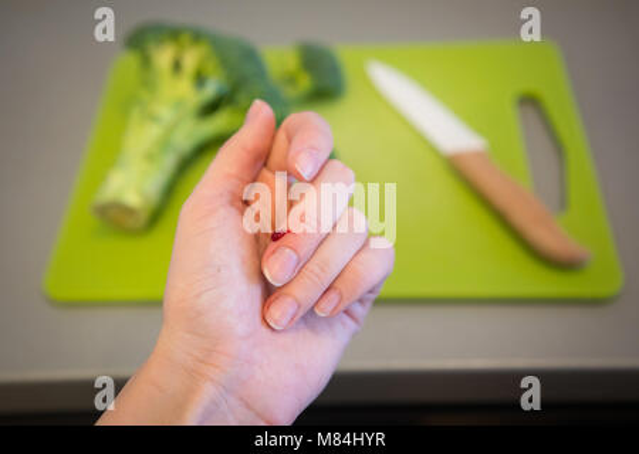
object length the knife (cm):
18.3
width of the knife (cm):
2.0
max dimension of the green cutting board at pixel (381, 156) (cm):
33.6
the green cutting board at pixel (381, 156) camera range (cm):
39.8
